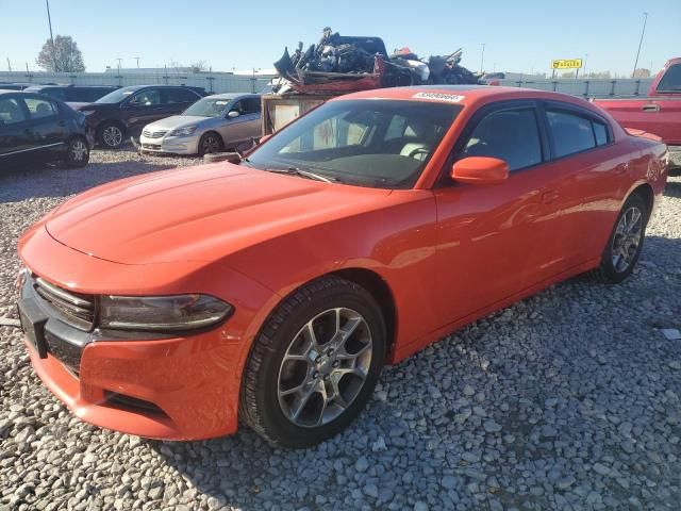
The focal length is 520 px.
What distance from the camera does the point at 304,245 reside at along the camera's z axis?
2.24 metres

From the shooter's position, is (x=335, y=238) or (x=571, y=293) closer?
(x=335, y=238)

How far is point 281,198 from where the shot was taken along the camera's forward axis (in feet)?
8.82

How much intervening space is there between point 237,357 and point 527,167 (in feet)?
7.39

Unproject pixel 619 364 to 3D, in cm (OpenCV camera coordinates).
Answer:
(174, 68, 325)

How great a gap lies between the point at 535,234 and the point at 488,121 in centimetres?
77

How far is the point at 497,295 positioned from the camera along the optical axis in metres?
3.24

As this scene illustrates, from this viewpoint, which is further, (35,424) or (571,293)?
(571,293)

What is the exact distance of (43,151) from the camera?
31.4ft

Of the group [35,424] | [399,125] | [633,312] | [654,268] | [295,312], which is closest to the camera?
[295,312]

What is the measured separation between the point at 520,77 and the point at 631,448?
54.8m

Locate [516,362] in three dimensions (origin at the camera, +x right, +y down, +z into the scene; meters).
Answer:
(1.09, 0.66, 3.24)

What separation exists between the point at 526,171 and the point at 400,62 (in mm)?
7125

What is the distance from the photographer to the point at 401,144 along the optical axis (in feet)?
10.3

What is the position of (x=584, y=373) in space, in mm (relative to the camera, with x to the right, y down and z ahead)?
(1471, 708, 3145)

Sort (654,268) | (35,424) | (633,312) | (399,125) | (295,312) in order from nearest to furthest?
(295,312) < (35,424) < (399,125) < (633,312) < (654,268)

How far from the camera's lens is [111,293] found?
1.98m

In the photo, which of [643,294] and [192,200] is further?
[643,294]

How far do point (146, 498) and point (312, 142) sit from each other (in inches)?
92.1

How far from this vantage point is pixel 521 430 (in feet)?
8.64

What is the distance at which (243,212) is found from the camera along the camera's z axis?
250cm

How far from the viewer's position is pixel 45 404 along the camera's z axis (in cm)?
280

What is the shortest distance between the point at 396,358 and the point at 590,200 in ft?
6.65
